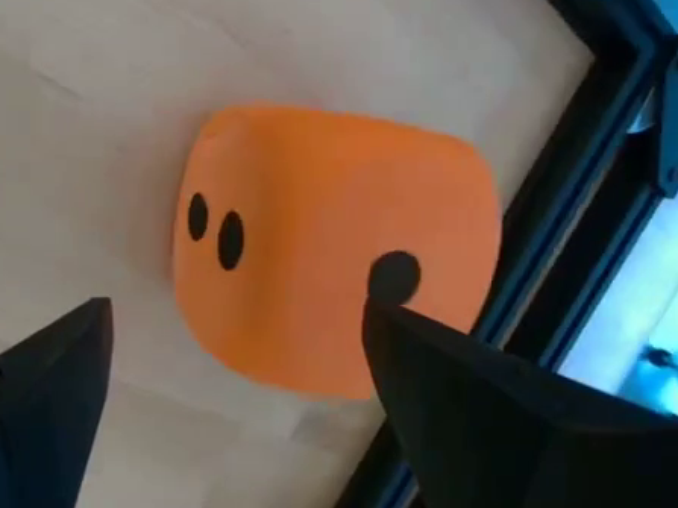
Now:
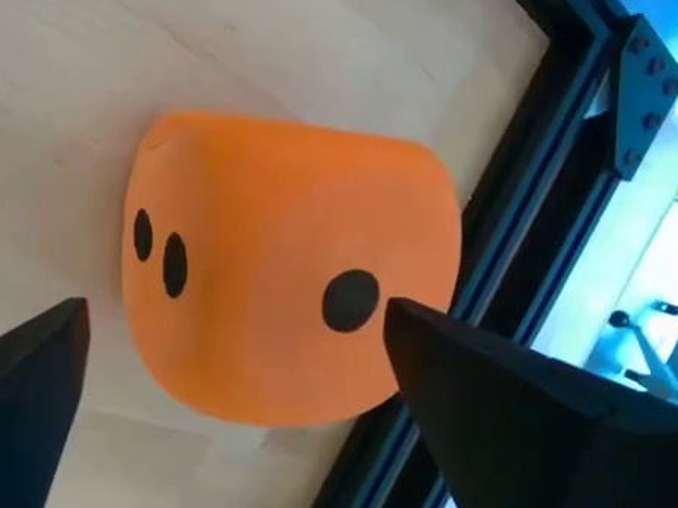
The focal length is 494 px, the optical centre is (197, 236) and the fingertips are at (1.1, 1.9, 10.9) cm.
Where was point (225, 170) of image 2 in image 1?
[283, 154]
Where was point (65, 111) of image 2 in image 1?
[130, 104]
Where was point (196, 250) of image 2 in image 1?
[252, 227]
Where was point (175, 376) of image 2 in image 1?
[225, 345]
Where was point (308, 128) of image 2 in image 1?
[361, 119]
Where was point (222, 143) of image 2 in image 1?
[280, 130]
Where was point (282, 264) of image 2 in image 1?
[332, 241]
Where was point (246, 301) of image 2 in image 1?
[298, 273]
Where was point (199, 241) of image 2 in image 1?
[255, 219]
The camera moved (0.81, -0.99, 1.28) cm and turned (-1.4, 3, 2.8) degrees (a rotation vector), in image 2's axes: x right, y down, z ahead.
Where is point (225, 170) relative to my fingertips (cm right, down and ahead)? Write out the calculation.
In image 1: (283, 154)
Lens distortion: small
With the camera's turn undone = (283, 154) rotated by (1.4, -3, -2.8) degrees = (253, 139)
Shift in y = 139 − 170 = -31 px
Pixels from centre = 139 − 236 = -97 px
Depth = (focal length × move down − pixels from centre × move ahead) ÷ shift = (494 × (-0.99) − (-97) × 1.28) ÷ (-31) = (-489.06 − (-124.16)) ÷ (-31) = -364.9 ÷ (-31) = 11.8 cm
Right of the camera = (x − centre x) × depth ÷ focal length = (225 − 197) × 11.8 ÷ 494 = 0.7 cm
Down from the camera = (y − centre y) × depth ÷ focal length = (170 − 236) × 11.8 ÷ 494 = -1.6 cm
From the fingertips = (right, down, depth) − fingertips = (0.7, -1.6, 11.8) − (1.1, 1.9, 10.9) = (-0.4, -3.5, 0.9) cm
Is that point where the fingertips would close? no
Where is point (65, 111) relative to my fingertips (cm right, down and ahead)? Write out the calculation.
In image 1: (130, 104)
Lens distortion: small
With the camera's turn undone = (130, 104) rotated by (1.4, -3, -2.8) degrees = (96, 94)
Shift in x = 96 − 65 = 31 px
Pixels from centre = 96 − 197 = -101 px
Depth = (focal length × move right − pixels from centre × move ahead) ÷ shift = (494 × 0.81 − (-101) × 1.28) ÷ 31 = (400.14 − (-129.28)) ÷ 31 = 529.42 ÷ 31 = 17.1 cm
Right of the camera = (x − centre x) × depth ÷ focal length = (65 − 197) × 17.1 ÷ 494 = -4.6 cm
Down from the camera = (y − centre y) × depth ÷ focal length = (111 − 236) × 17.1 ÷ 494 = -4.3 cm
From the fingertips = (right, down, depth) − fingertips = (-4.6, -4.3, 17.1) − (1.1, 1.9, 10.9) = (-5.7, -6.2, 6.2) cm
Is that point where the fingertips would close? no
